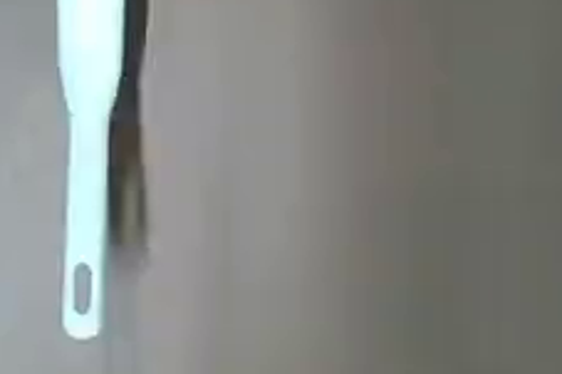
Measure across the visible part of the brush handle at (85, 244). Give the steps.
True span ≈ 12.5 cm
Edge pixels: (81, 338), (91, 120)
Span in the image = √((91 − 81)² + (338 − 120)²) = 218 px
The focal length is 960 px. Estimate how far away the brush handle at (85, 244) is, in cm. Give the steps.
Distance from the camera = focal length × true span / span in the image = 960 × 12.5 / 218 = 55.0 cm
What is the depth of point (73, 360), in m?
0.635
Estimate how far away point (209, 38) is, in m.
0.606
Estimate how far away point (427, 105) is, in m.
0.607
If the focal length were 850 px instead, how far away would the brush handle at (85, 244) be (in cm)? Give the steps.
Distance from the camera = focal length × true span / span in the image = 850 × 12.5 / 218 = 48.7 cm
